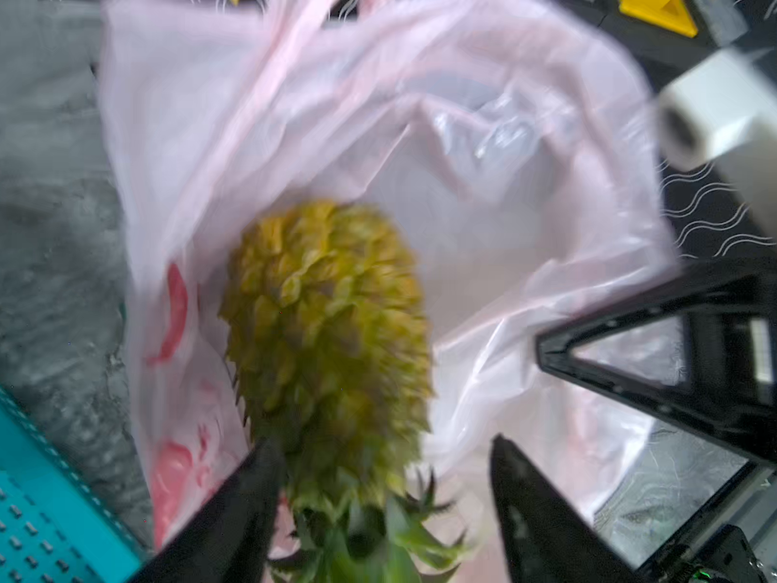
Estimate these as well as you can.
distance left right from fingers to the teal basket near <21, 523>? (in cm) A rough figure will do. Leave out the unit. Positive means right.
-24
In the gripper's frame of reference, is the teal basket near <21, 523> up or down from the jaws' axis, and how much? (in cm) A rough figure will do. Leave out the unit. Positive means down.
14
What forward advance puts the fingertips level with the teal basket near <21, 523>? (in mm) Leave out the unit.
59
